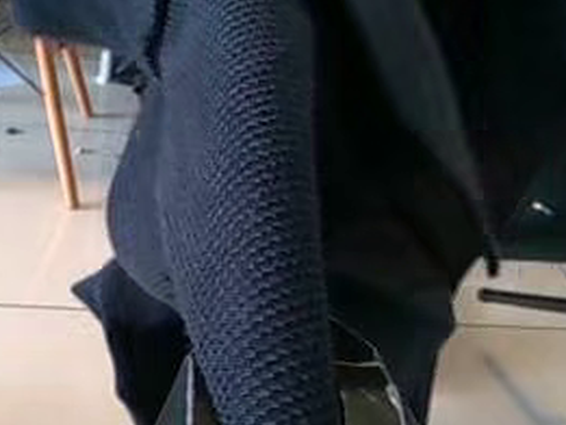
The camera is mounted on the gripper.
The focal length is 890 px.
Is the surface at [261, 337] nearer the camera than the surface at [291, 18] is?

yes

Find the distance between the surface at [181, 250] and the surface at [293, 241]. Report lengths in cm. Just the number.

1.1

Measure how far the surface at [309, 269] and the surface at [378, 404] are from each other. Report lengths in cm. Just the number.

1.4

The surface at [181, 250] — depth (cm)? Just the number.

8.0

I'd like the distance from the camera to the surface at [309, 269]. Report lengths in cm. Just the number.

7.6

